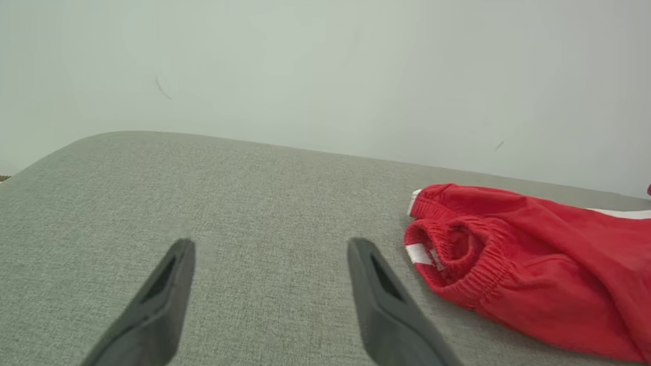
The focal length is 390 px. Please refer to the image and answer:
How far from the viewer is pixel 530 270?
232 millimetres

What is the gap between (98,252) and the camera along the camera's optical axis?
0.245 metres

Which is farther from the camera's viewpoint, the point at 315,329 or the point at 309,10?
the point at 309,10

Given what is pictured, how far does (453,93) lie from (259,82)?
295 millimetres

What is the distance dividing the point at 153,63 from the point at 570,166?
693 millimetres

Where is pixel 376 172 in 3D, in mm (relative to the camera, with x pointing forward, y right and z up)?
(434, 53, 11)

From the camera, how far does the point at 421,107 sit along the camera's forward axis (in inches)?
24.74

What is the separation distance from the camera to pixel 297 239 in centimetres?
28.8

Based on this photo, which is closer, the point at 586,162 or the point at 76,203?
the point at 76,203

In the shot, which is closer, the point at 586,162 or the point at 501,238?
the point at 501,238

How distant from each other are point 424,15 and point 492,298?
18.11 inches

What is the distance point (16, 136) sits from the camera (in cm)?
62.4

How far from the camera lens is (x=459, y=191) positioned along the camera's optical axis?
0.947 feet

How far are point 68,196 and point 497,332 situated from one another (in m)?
0.344

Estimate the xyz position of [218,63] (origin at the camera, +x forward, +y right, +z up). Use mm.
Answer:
(589, -167, 185)

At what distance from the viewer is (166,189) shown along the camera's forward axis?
0.328 meters

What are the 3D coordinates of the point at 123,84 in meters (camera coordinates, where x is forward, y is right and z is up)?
(0.596, -0.331, 0.163)

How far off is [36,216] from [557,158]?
725 mm

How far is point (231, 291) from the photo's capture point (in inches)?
9.16

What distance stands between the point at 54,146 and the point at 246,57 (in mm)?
394

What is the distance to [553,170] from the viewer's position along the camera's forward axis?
2.239ft
